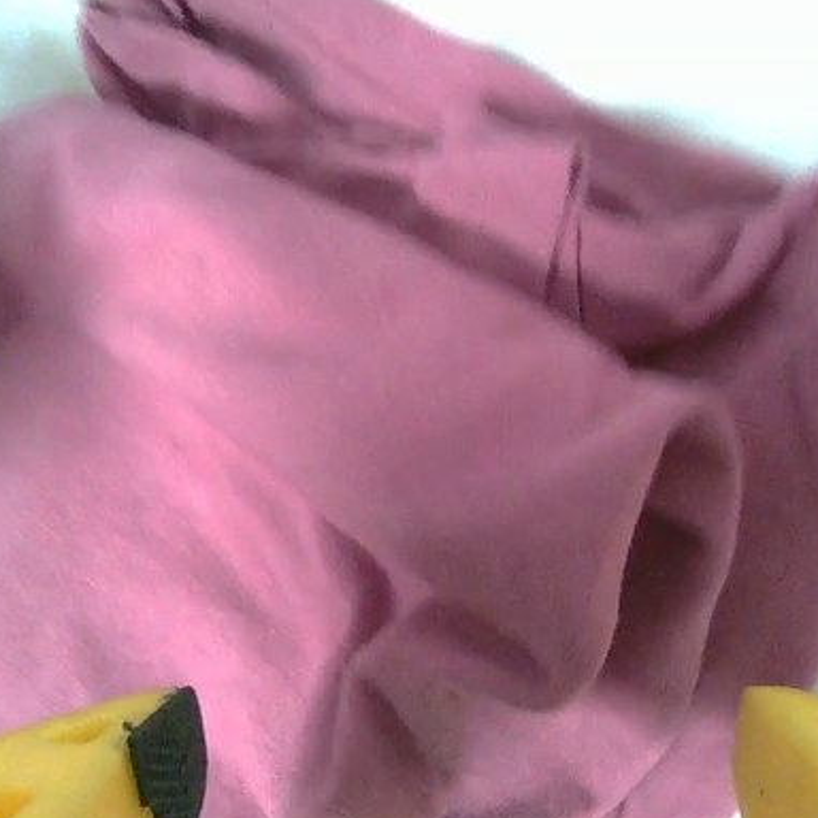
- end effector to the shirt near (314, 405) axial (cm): 5
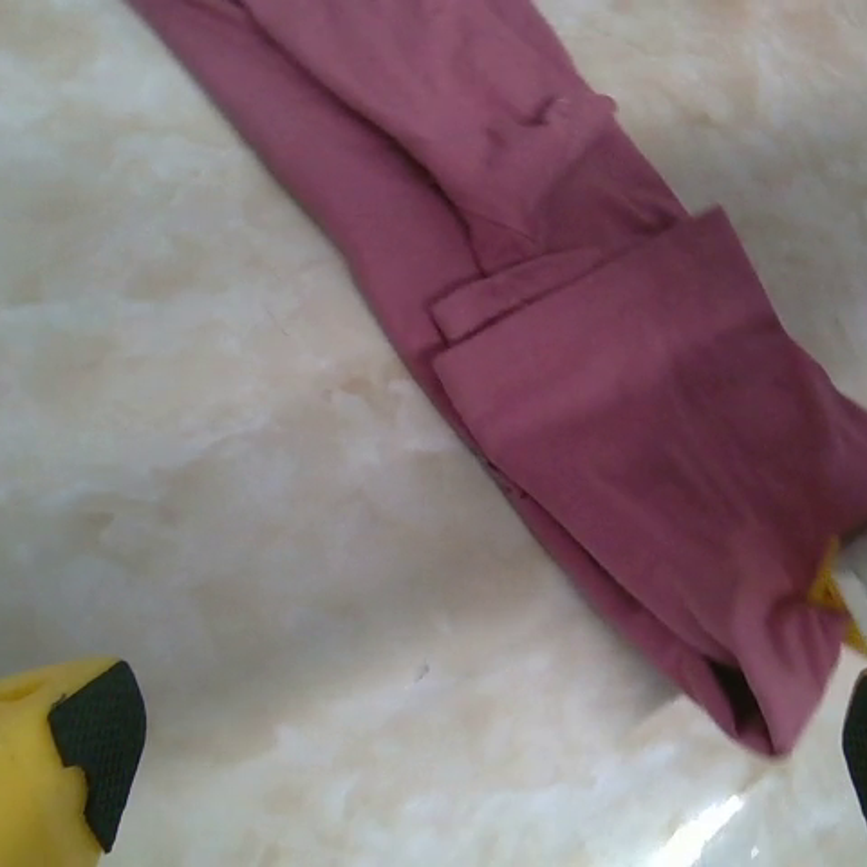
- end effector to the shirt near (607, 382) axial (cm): 20
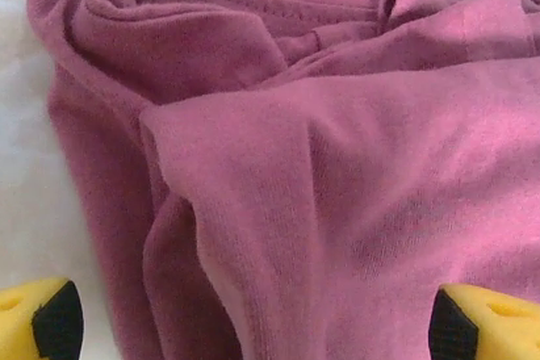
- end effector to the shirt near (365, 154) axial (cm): 2
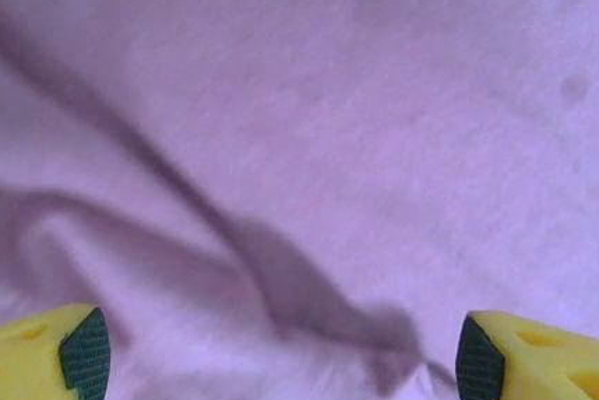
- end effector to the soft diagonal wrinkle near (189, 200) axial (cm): 6
